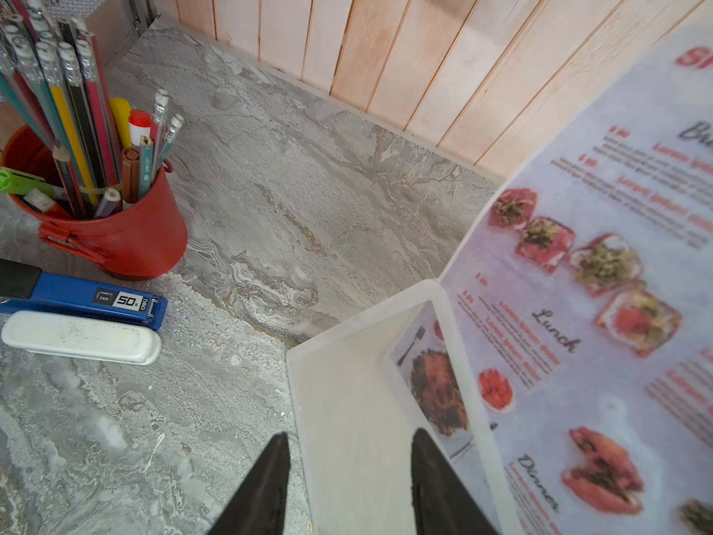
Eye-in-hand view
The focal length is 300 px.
Measured from the camera, the surface at x=645, y=145 is twelve centimetres away.
Of the surface at x=150, y=86 and the surface at x=437, y=471, the more distant from the viewpoint is the surface at x=150, y=86.
The direct distance between the surface at x=633, y=466 and the surface at x=437, y=471 works out to seven centimetres.
The picture puts the surface at x=633, y=466 at a depth of ten centimetres.
The depth of the surface at x=334, y=276 is thirty-seven centimetres.
